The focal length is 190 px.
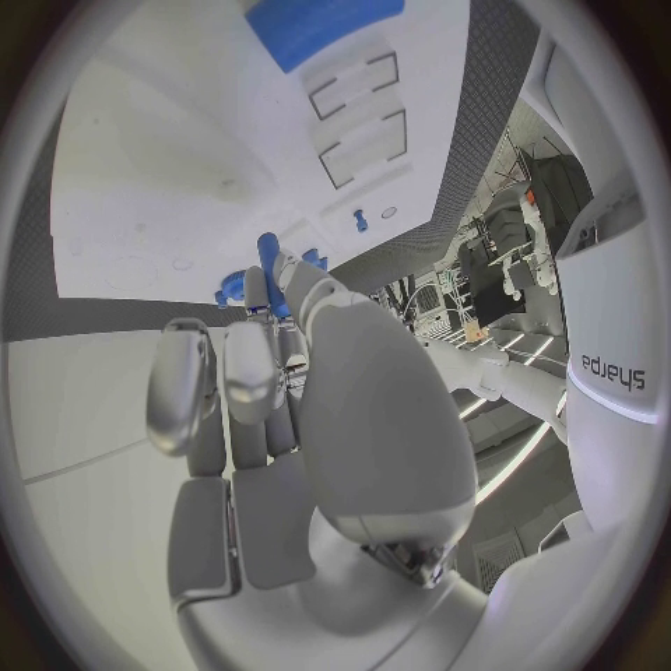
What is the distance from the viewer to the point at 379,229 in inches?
10.13

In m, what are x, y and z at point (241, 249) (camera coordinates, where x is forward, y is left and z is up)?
(0.196, 0.101, 0.079)

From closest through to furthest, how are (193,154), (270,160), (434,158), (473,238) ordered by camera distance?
(193,154) < (270,160) < (434,158) < (473,238)

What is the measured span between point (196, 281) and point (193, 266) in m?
0.037

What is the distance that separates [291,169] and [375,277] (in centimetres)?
40.9

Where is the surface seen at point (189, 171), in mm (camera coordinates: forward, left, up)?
(88, 94, 88)

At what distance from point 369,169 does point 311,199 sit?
0.061 m

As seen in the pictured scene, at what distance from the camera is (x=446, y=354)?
41.8cm

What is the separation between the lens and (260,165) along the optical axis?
0.373ft

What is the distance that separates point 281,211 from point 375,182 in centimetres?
9.8

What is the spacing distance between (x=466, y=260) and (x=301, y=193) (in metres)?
2.147

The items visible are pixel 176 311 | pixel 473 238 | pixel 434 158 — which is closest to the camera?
pixel 434 158

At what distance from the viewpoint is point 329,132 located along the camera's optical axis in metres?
0.106

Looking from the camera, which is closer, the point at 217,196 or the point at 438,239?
the point at 217,196

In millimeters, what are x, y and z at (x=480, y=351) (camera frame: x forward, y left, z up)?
(407, -404, -37)

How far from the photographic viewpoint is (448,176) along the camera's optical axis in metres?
0.183

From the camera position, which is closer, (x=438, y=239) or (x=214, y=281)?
(x=214, y=281)

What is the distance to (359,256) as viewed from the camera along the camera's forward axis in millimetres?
345

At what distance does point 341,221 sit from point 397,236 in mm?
151

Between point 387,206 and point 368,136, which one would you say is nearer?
point 368,136

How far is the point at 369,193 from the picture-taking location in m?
0.179

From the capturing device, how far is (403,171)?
0.158 meters

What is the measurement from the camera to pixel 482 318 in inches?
84.05
